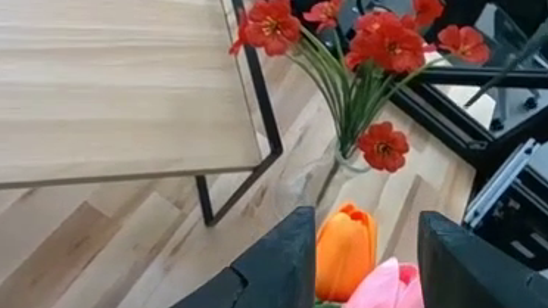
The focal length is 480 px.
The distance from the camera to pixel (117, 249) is 476 millimeters.
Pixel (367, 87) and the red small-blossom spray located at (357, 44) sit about 33 millimeters from each other.
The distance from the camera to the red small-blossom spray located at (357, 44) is 351 millimeters.
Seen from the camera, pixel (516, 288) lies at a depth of 66 millimeters.
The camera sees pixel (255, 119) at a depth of 417 millimeters.
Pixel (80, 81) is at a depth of 374 millimeters.
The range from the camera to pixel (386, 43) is 342 millimeters.
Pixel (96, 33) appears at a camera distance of 398 millimeters.
